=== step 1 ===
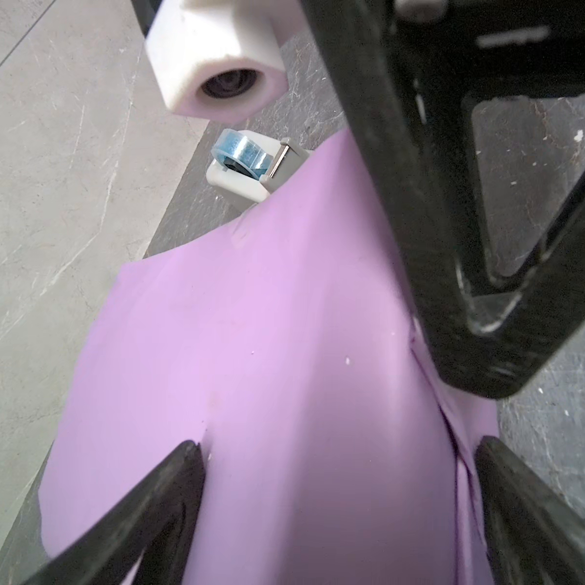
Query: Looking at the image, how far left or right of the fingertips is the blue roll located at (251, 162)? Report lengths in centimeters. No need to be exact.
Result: left: 7 cm
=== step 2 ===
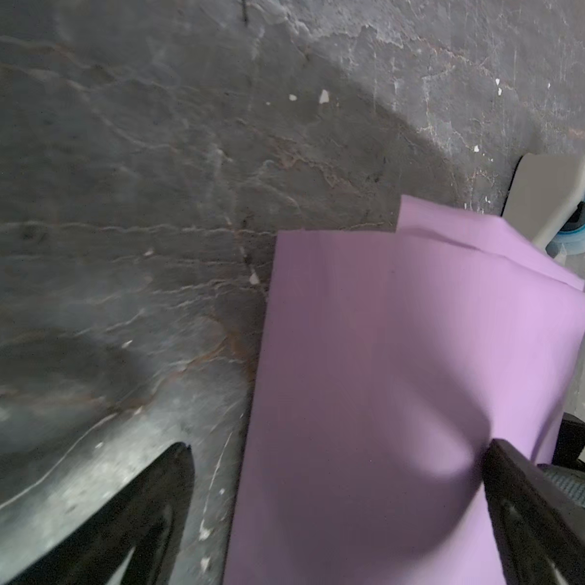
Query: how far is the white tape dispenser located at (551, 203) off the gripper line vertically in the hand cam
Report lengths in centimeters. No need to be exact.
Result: up: 2 cm
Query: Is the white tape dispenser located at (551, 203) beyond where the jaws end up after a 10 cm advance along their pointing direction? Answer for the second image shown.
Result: yes
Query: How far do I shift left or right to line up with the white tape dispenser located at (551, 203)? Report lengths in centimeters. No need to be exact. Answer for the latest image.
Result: right: 16 cm
